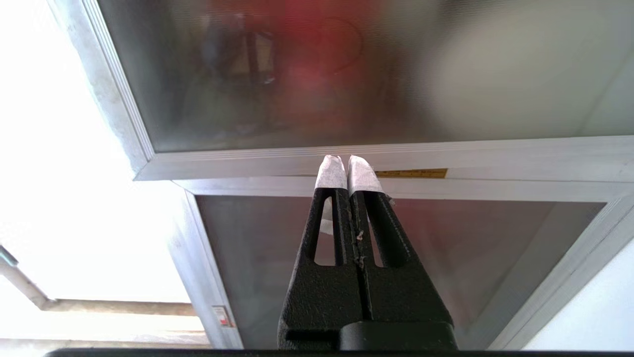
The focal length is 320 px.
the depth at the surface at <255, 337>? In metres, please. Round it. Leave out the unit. 0.77
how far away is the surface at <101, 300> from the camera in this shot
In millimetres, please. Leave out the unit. 1078
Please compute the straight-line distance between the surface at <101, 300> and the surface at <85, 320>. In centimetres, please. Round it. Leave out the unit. 11
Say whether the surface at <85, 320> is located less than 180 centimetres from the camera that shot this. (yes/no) Yes
